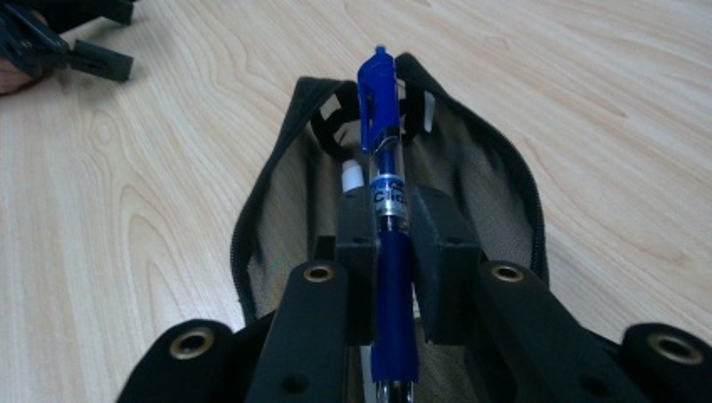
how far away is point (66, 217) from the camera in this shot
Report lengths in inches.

approximately 9 in

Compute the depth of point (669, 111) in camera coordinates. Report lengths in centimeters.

approximately 22 cm

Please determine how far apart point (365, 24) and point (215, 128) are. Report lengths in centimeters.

approximately 15 cm

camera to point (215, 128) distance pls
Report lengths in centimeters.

approximately 26 cm

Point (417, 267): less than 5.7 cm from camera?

no

